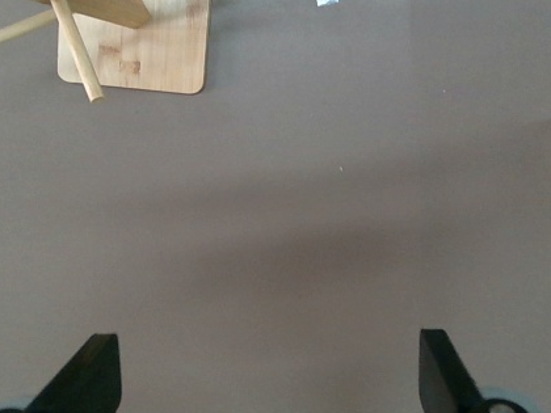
(1) Lateral offset direction of the wooden peg located at (59, 1) relative to the TCP: left or right?
Solution: left
(2) How far in front of the end effector tip, along its axis, is the wooden peg located at (59, 1), in metres? Number only.
Solution: 0.185
(3) by how far is the wooden peg located at (59, 1) above or below the gripper axis in the wrist cam image
Report lengths in metres. Number only. Use signs: + is down.
Solution: -0.146
